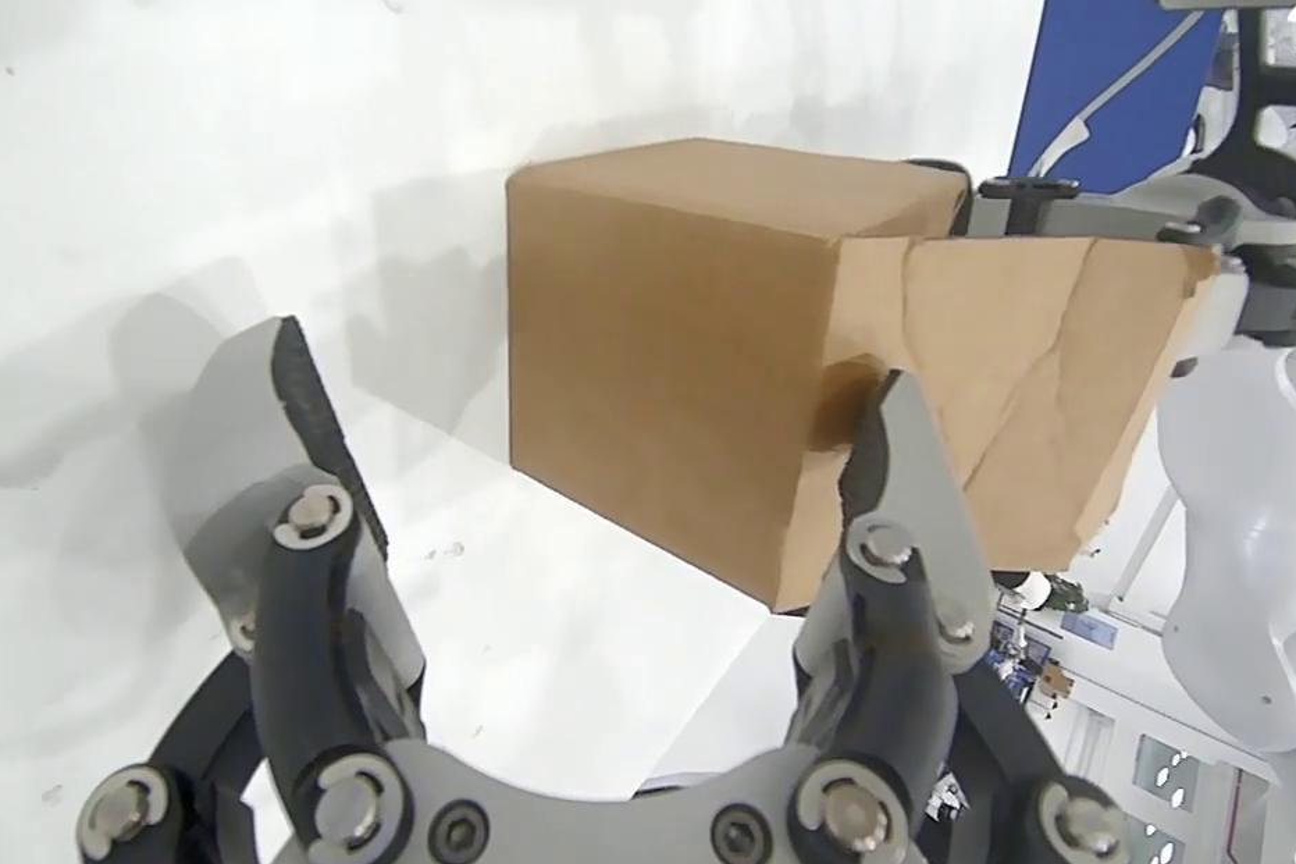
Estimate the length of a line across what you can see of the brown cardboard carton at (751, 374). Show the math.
Physical span ≈ 14.5 cm
Edges: (511, 346), (1145, 422)
Span in the image = √((1145 - 511)² + (422 - 346)²) = 639 px
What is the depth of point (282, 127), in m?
0.11
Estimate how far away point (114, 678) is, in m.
0.12
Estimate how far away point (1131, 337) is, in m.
0.13
